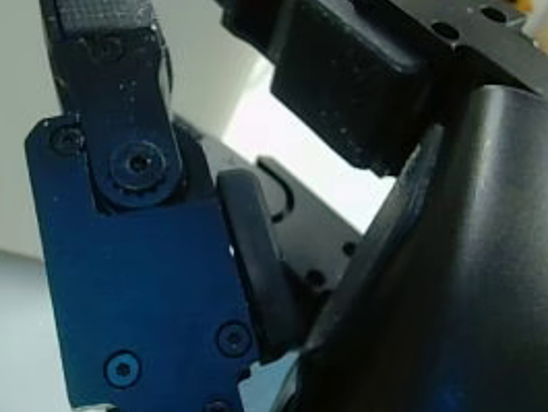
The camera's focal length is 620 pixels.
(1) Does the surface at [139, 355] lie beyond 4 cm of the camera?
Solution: yes
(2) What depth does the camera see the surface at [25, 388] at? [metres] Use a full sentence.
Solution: The camera sees the surface at [25, 388] at a depth of 0.256 m.
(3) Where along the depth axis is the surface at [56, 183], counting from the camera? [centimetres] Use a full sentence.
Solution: The surface at [56, 183] has a depth from the camera of 7.6 cm.
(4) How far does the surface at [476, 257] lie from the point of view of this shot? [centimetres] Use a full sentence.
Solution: Relative to the camera, the surface at [476, 257] sits at a depth of 6.1 cm.
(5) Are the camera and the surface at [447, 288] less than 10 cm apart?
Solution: yes
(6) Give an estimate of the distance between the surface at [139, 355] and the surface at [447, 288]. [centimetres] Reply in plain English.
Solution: Straight-line distance, the surface at [139, 355] to the surface at [447, 288]: 3.6 cm.
